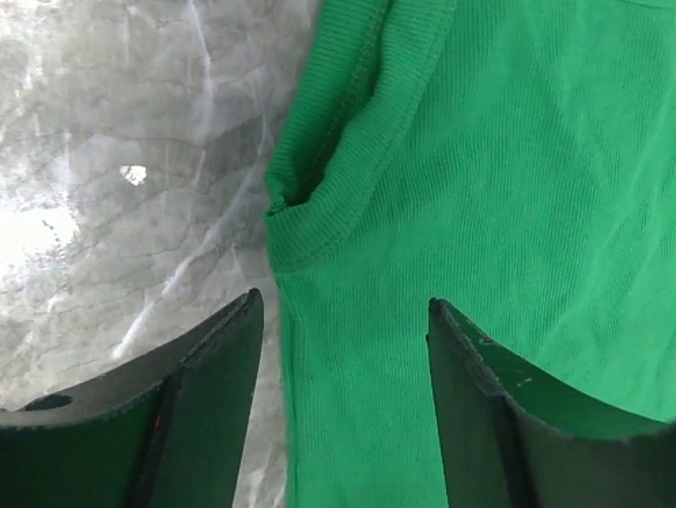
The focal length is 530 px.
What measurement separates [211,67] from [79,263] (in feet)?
0.24

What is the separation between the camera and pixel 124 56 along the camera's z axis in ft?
0.49

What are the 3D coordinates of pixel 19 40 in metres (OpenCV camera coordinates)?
(-0.083, -0.056, 0.140)

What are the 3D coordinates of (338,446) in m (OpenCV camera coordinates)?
(0.000, 0.087, 0.242)

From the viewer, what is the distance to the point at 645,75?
0.684 ft

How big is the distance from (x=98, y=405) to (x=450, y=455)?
71 mm

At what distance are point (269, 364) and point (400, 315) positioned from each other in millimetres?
56

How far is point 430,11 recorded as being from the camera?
16.8 centimetres

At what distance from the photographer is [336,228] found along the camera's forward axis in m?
0.18

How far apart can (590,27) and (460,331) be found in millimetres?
144

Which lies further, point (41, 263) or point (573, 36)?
point (573, 36)

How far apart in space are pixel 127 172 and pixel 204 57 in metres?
0.04

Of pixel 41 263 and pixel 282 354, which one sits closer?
pixel 41 263

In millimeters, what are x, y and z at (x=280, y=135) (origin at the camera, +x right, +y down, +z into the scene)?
(-18, -38, 172)

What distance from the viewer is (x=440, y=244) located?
0.21 meters

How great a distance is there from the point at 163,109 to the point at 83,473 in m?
0.12

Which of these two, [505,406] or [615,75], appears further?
[615,75]

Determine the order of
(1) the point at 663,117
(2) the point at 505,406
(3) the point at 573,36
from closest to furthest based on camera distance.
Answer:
(2) the point at 505,406, (3) the point at 573,36, (1) the point at 663,117

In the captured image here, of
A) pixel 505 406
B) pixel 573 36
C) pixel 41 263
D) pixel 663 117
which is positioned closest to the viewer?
pixel 505 406

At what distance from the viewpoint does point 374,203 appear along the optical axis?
0.19 meters

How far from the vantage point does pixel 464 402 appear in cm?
9.7

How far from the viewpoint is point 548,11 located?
0.602ft

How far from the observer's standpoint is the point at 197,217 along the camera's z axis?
0.579 feet
